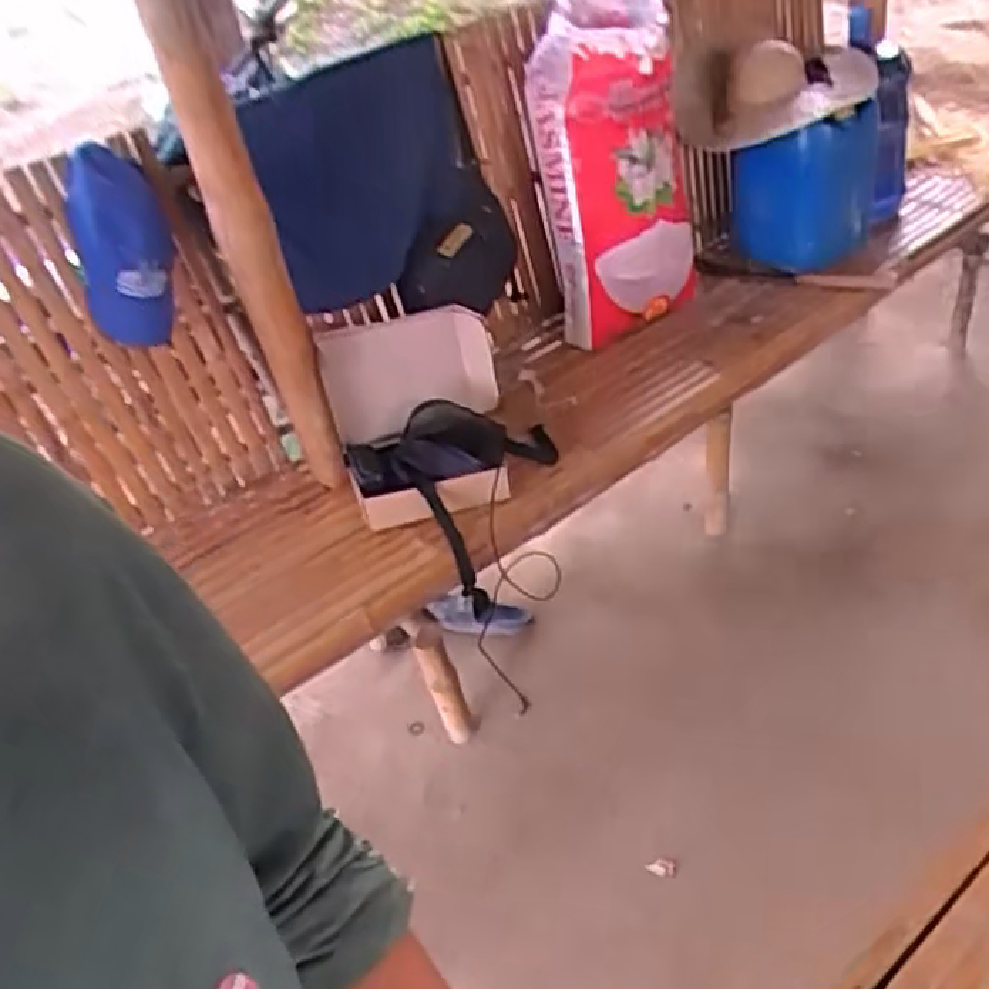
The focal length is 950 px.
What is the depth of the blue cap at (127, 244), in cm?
158.1
